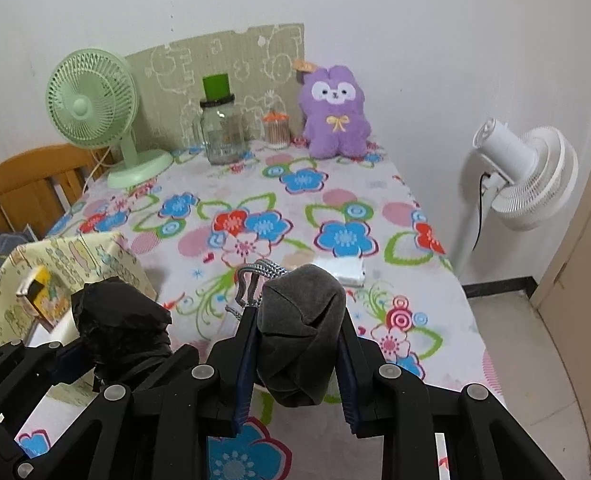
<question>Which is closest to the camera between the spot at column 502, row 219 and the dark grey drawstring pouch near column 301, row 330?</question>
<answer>the dark grey drawstring pouch near column 301, row 330</answer>
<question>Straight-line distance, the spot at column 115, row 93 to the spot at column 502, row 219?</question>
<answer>approximately 89.0 cm</answer>
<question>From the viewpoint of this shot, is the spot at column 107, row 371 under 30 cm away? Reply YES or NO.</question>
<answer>YES</answer>
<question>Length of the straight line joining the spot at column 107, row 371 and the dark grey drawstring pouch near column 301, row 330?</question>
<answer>approximately 10.5 cm</answer>
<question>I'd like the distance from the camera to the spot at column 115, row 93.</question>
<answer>approximately 41.2 cm</answer>
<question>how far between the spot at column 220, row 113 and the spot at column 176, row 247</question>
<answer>approximately 29.2 cm</answer>
